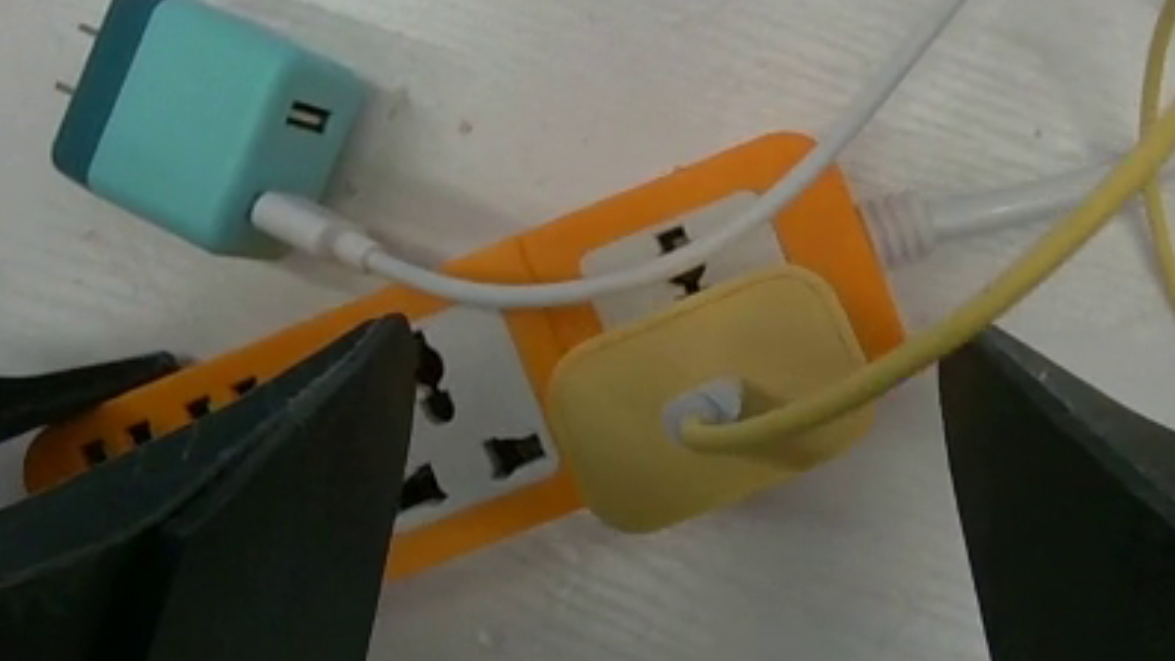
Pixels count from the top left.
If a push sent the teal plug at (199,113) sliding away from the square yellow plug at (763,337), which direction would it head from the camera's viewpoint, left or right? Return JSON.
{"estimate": "left"}
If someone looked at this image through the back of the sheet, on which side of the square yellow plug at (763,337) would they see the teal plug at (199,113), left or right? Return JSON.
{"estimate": "right"}
